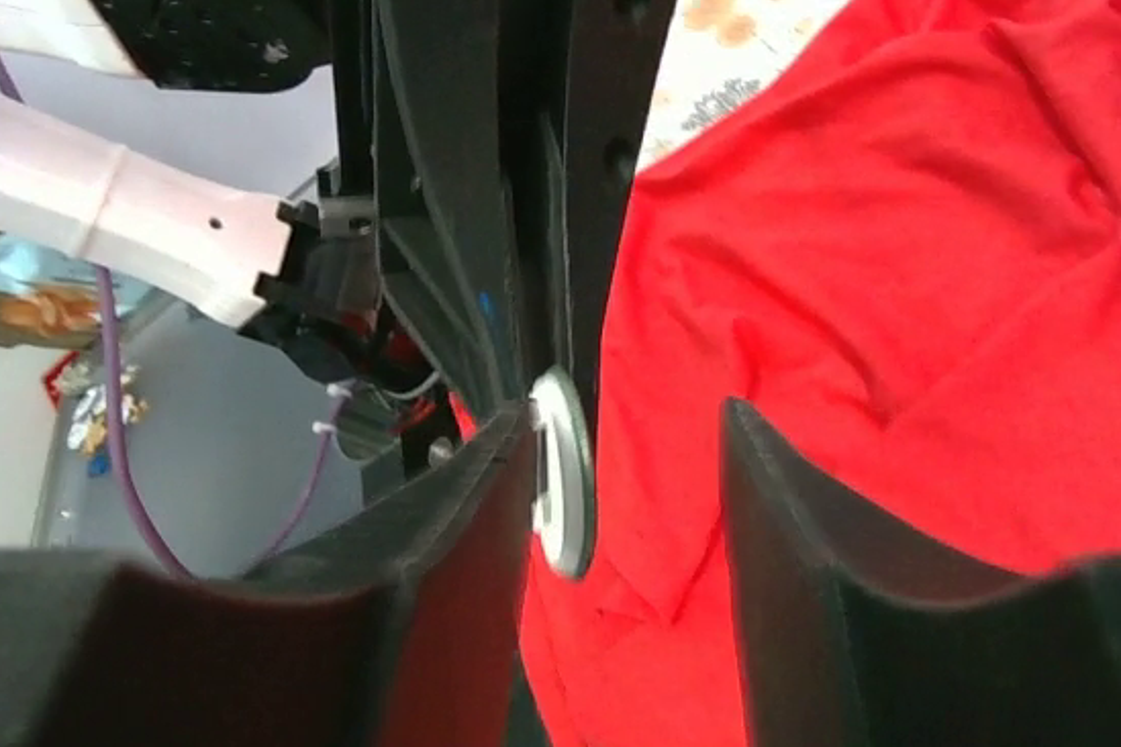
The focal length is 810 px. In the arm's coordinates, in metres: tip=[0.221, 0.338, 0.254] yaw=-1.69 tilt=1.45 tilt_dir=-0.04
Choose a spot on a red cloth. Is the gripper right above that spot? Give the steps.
Red cloth: at (983, 252)
Spot straight below the gripper: (940, 621)
Gap right in the picture ≈ 0.049 m
Gap up in the picture ≈ 0.160 m
Picture right, in the arm's axes = (cos(yaw), sin(yaw)) = (cos(-1.69), sin(-1.69)) = (-0.119, -0.993)
Picture up, in the arm's axes = (-sin(yaw), cos(yaw)) = (0.993, -0.119)
Move = gap right × picture right + gap up × picture up = 0.049 × (-0.119, -0.993) + 0.160 × (0.993, -0.119) = (0.153, -0.068) m
Goal = tip + move = (0.221, 0.338) + (0.153, -0.068) = (0.374, 0.270) m
Distance to move = √(0.153² + (-0.068)²) = 0.167 m
Lined up (within 0.02 m)? 0.167 ≥ 0.02, so no
